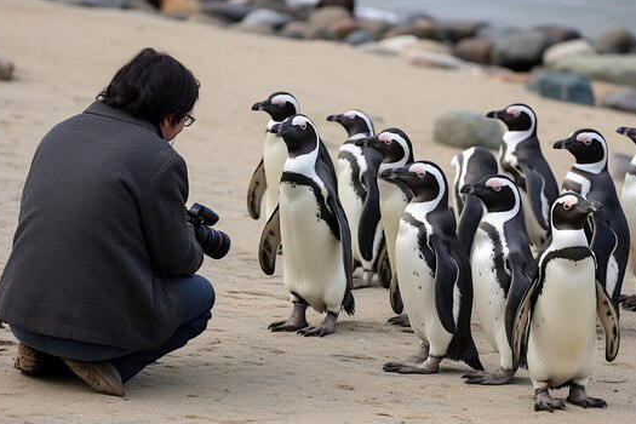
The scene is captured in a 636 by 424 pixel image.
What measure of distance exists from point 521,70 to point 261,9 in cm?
482

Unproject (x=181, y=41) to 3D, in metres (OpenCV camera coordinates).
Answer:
(-1.67, -2.07, 16.23)

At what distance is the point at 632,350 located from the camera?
21.2ft

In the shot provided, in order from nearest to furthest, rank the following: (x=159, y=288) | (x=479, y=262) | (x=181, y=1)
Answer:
(x=159, y=288)
(x=479, y=262)
(x=181, y=1)

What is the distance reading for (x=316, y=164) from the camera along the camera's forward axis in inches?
248

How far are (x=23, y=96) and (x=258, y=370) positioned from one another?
6578mm

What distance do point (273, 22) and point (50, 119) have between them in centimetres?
1141

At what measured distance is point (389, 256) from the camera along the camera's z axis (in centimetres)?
689

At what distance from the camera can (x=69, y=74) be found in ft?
43.1

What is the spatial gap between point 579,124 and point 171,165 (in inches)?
386

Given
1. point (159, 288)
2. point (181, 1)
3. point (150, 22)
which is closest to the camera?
point (159, 288)

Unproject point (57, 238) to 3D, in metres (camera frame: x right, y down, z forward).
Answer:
(-0.91, 0.09, 4.65)

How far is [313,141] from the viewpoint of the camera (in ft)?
20.5

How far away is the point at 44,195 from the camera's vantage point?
4.68 metres

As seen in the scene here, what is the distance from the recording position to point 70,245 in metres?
4.65

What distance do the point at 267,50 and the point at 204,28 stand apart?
70.3 inches

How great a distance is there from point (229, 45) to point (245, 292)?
986 centimetres

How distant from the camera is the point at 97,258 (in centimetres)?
466

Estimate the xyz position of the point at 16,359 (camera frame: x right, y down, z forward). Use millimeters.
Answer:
(-1109, 541, 4898)

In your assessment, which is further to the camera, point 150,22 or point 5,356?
point 150,22

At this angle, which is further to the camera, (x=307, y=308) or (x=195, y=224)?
(x=307, y=308)

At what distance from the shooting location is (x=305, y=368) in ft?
18.2
